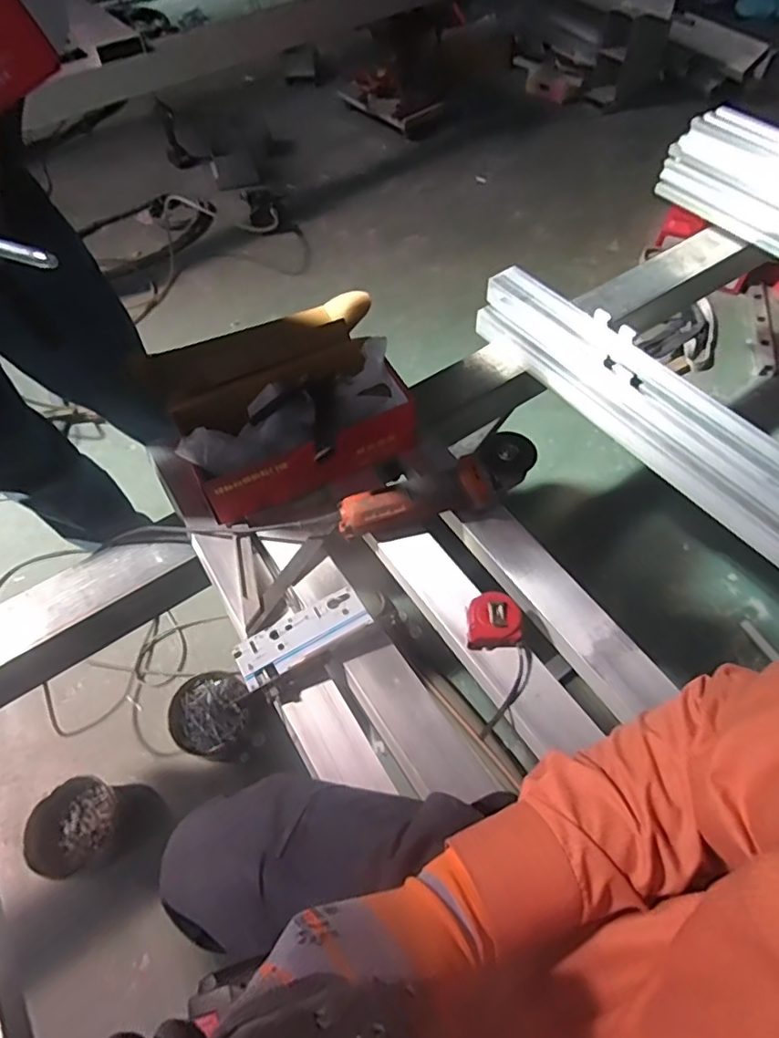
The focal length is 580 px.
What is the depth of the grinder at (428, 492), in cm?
80.8
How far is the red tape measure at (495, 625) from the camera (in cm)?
72.9
